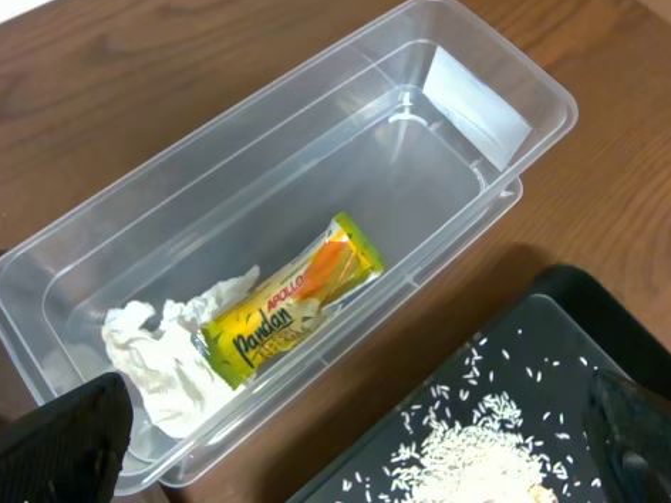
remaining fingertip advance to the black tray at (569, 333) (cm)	19.8
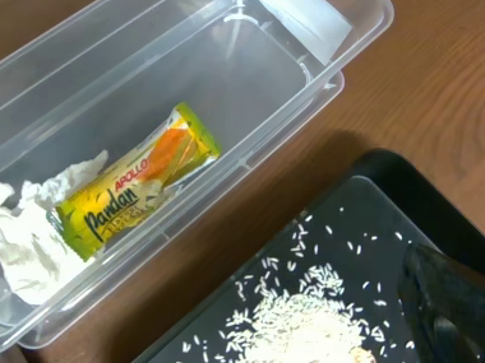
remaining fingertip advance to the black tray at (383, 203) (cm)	20.2
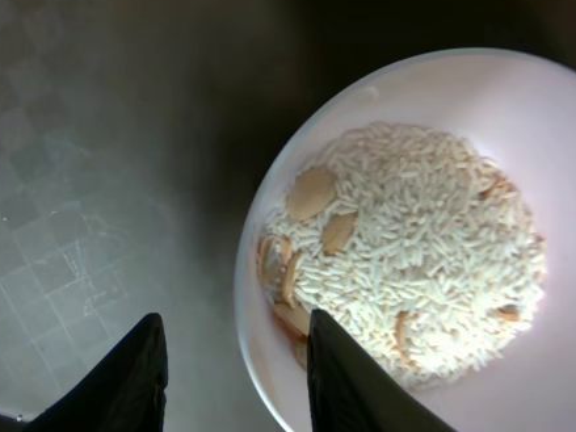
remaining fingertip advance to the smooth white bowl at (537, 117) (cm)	5.1
